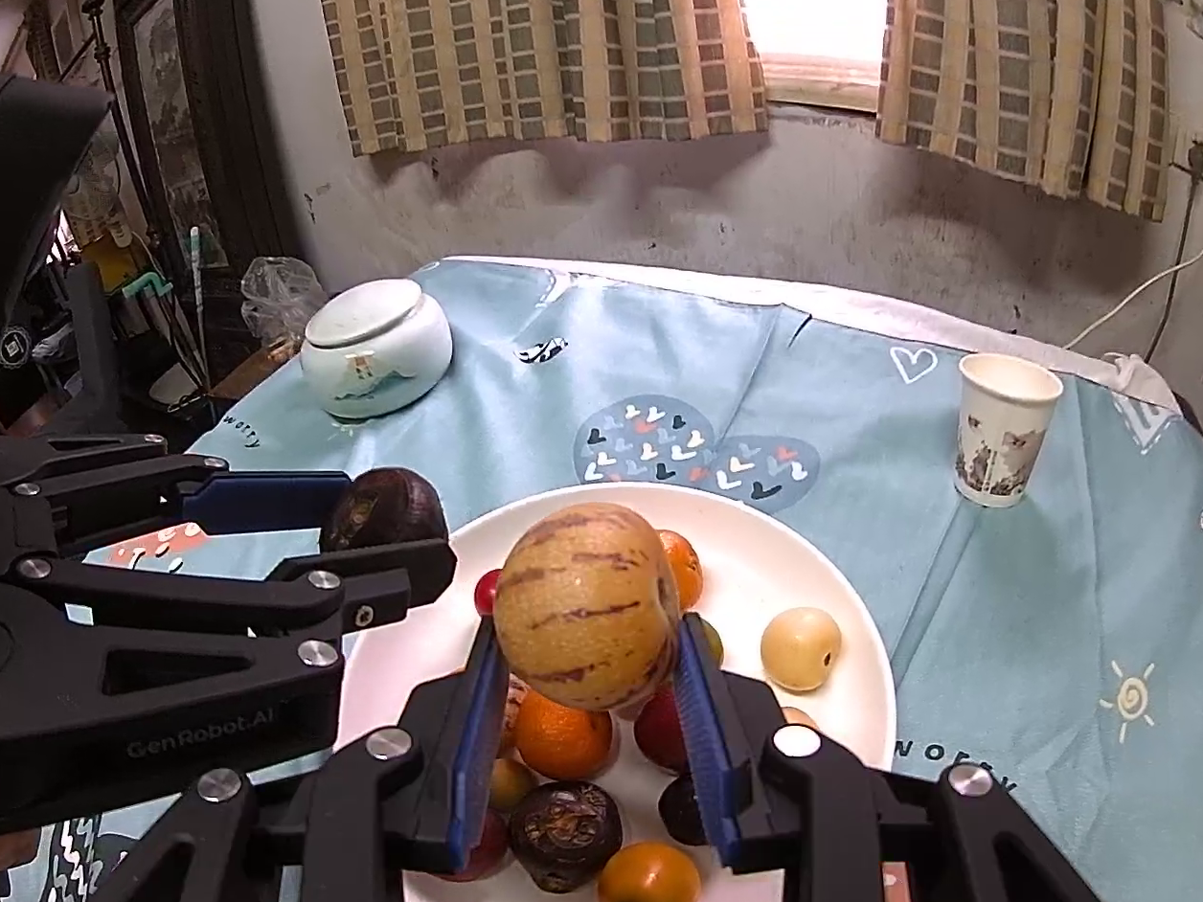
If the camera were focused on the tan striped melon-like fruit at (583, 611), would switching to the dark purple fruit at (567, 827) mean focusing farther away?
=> yes
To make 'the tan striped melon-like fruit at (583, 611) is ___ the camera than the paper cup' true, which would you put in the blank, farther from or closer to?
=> closer to
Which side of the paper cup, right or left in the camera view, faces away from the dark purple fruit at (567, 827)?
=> right
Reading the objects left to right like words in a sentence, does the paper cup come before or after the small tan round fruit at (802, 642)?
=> after
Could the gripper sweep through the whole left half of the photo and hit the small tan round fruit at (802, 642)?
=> no
